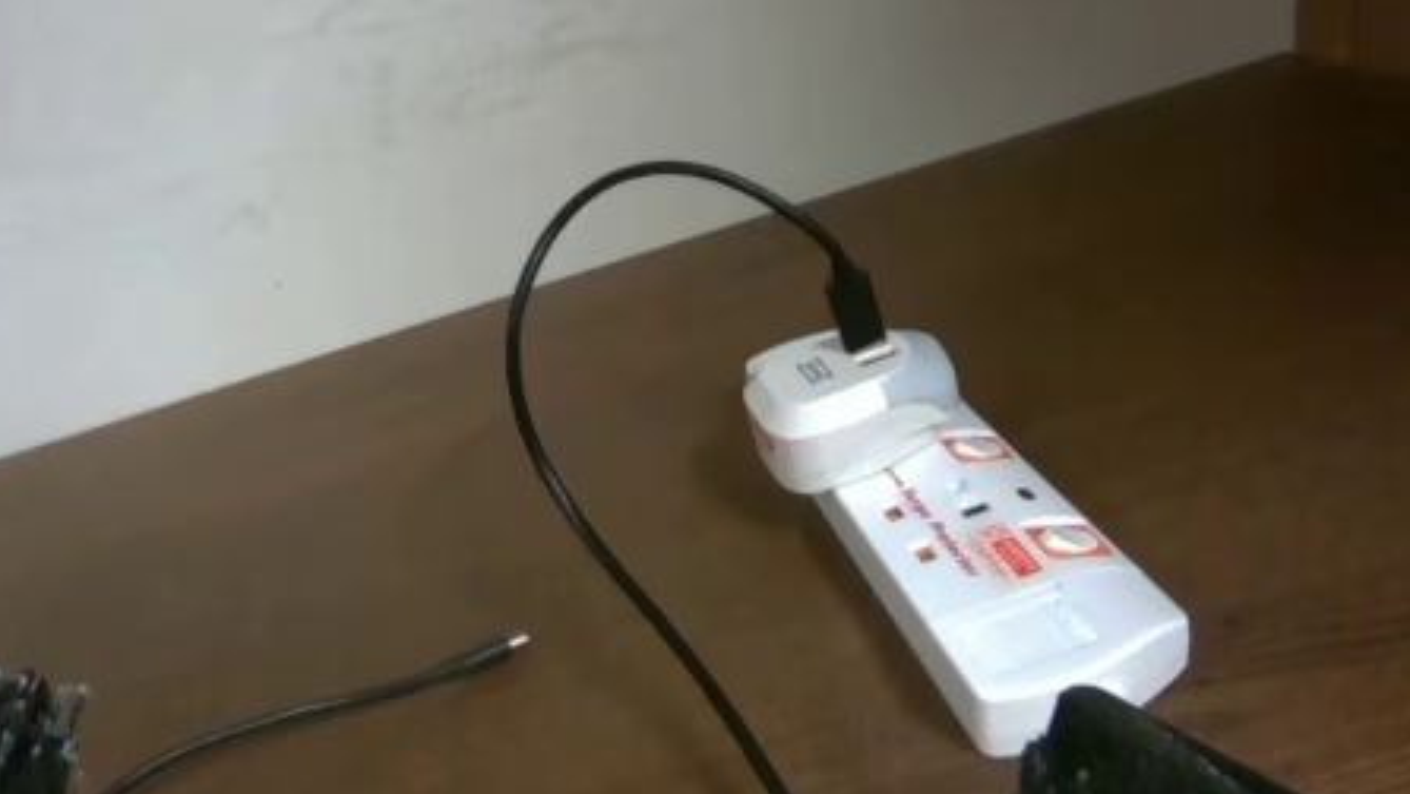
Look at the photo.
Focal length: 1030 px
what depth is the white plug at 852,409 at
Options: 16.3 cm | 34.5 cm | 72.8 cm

34.5 cm

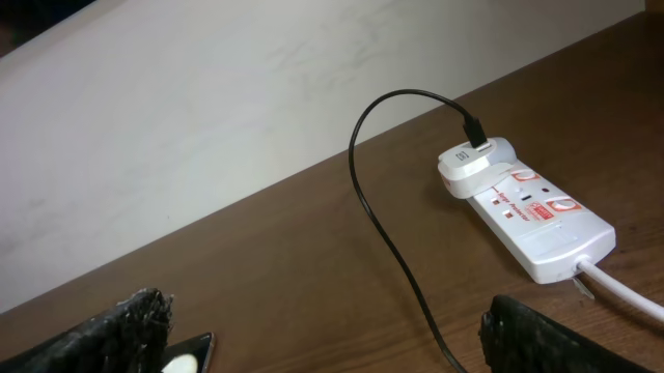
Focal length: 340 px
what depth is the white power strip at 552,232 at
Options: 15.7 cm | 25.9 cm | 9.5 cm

25.9 cm

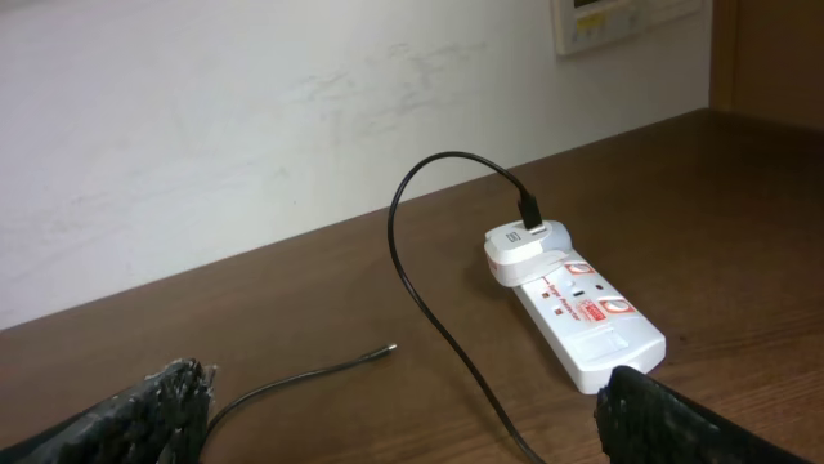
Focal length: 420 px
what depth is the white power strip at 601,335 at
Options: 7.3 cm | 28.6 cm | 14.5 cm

28.6 cm

